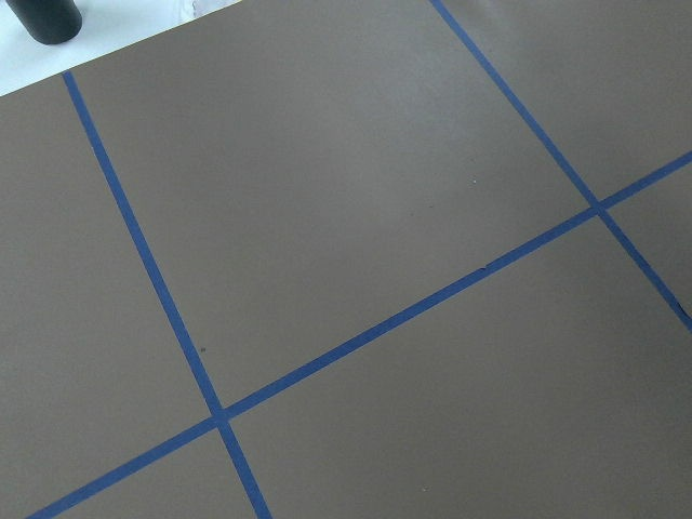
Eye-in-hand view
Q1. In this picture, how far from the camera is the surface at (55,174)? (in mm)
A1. 495 millimetres

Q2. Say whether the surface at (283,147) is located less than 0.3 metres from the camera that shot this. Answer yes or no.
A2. no

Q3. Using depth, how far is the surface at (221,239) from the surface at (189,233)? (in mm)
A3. 31 millimetres

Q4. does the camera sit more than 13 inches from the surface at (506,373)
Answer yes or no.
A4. yes

